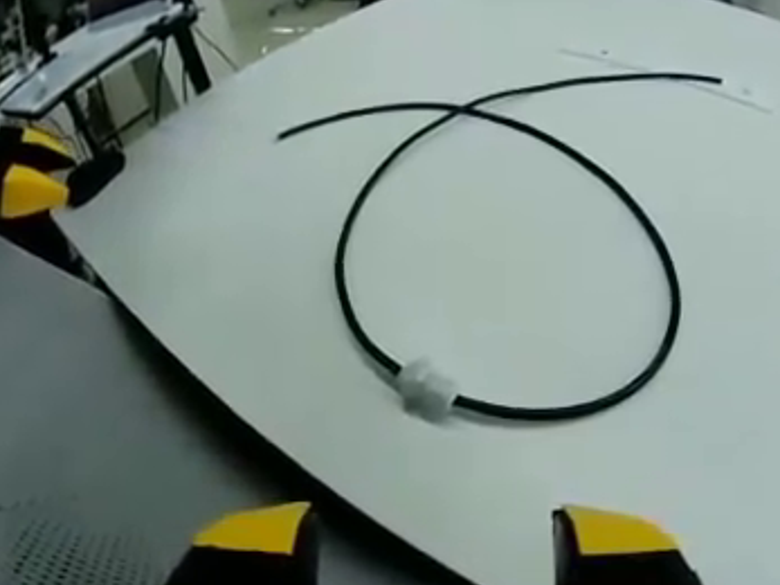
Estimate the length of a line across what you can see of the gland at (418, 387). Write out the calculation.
Real span: about 3.5 cm
Endpoints: (400, 372), (450, 413)
Span in pixels = sqrt((450 - 400)^2 + (413 - 372)^2) = 65 px
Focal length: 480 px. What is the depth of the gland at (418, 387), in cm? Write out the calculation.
Depth = focal length * real span / span in pixels = 480 * 3.5 / 65 = 25.8 cm
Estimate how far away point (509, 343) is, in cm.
27.9
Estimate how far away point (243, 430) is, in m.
0.271
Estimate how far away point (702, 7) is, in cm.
74.1
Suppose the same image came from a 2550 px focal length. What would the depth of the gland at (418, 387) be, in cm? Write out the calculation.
Depth = focal length * real span / span in pixels = 2550 * 3.5 / 65 = 137.3 cm
